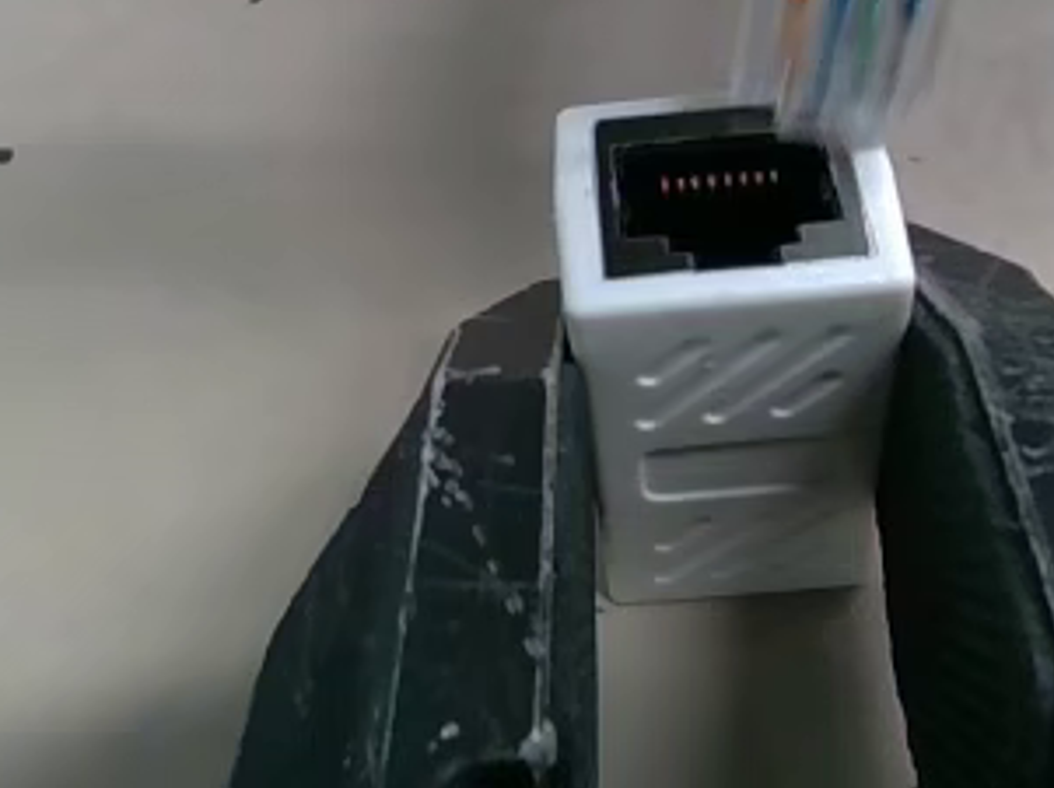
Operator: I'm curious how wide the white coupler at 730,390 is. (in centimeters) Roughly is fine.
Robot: Just about 2 centimeters.
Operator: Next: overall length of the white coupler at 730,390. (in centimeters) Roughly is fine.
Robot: Looks like 3 centimeters.
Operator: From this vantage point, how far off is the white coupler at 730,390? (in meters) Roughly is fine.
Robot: Depth: 0.08 meters.
